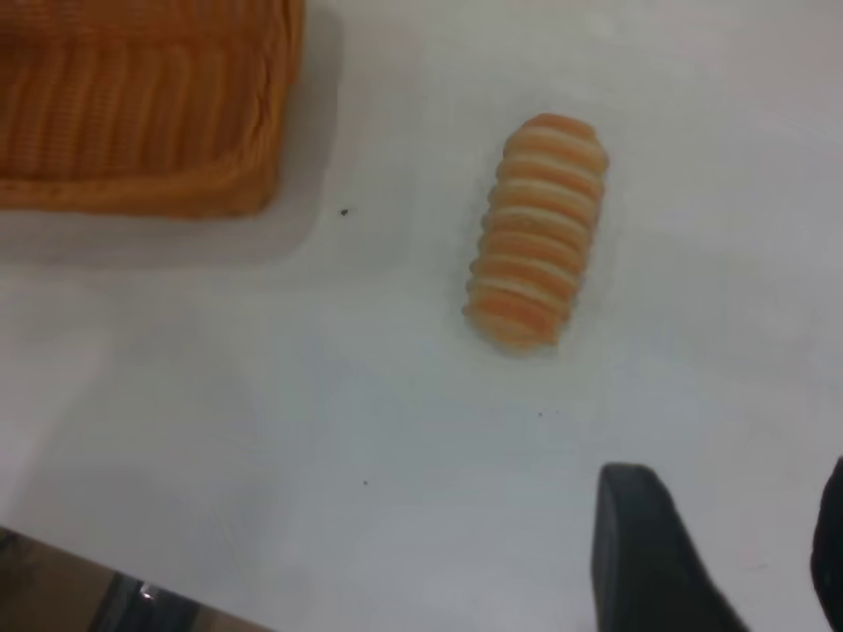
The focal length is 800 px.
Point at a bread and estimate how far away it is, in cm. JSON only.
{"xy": [536, 231], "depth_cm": 44.2}
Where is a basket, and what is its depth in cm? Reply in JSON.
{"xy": [146, 107], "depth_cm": 53.2}
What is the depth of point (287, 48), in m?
0.461
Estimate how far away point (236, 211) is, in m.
0.502
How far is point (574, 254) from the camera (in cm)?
44.4
